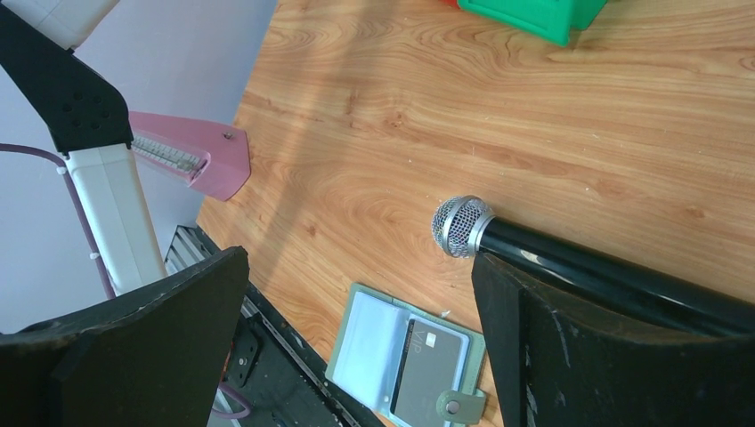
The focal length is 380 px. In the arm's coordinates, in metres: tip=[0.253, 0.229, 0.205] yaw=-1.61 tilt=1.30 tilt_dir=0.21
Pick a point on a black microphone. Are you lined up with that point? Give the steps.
Black microphone: pixel (620, 285)
Spot straight below the gripper: (536, 297)
Offset right in the picture: about 0.061 m
Offset up in the picture: about -0.002 m
Picture right, in the arm's axes = (cos(yaw), sin(yaw)) = (cos(-1.61), sin(-1.61)) = (-0.039, -0.999)
Picture up, in the arm's axes = (-sin(yaw), cos(yaw)) = (0.999, -0.039)
Move = offset right * picture right + offset up * picture up = 0.061 * (-0.039, -0.999) + (-0.002) * (0.999, -0.039) = (-0.004, -0.061) m
New position = tip + move = (0.253, 0.229) + (-0.004, -0.061) = (0.249, 0.168) m
Distance to move = sqrt((-0.004)^2 + (-0.061)^2) = 0.061 m
Lined up (within 0.02 m)? 0.061 >= 0.02, so no
